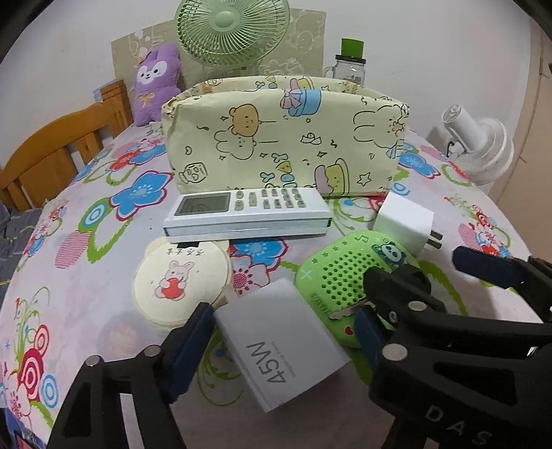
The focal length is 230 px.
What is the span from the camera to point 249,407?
0.086 meters

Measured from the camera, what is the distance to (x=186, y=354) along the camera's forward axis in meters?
0.072

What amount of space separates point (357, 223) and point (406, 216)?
44mm

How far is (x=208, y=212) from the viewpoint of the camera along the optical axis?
15.2 centimetres

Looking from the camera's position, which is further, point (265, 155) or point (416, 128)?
point (416, 128)

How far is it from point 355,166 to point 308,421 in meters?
0.184

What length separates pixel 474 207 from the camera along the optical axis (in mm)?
210

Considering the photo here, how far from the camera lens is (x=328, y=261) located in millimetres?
145

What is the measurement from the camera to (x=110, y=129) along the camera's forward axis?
49.8 centimetres

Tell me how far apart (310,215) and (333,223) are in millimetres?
36

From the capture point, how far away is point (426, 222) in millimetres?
150

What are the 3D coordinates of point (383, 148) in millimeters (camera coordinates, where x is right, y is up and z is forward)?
(90, 66, 168)

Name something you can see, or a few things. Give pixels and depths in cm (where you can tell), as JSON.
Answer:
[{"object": "wooden chair", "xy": [53, 147]}, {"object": "round cream case", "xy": [181, 280], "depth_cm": 13.3}, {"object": "green desk fan", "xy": [231, 26]}, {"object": "yellow fabric box", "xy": [280, 144], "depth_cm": 15.9}, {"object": "purple plush", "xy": [158, 85], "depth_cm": 41.0}, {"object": "white remote", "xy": [244, 214], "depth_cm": 15.0}]

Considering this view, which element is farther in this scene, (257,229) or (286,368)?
(257,229)

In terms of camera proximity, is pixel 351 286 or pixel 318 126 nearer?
pixel 351 286

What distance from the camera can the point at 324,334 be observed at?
0.093 meters

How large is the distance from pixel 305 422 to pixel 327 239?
127mm

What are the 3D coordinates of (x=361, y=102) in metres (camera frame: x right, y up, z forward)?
(0.062, 0.092, 0.141)
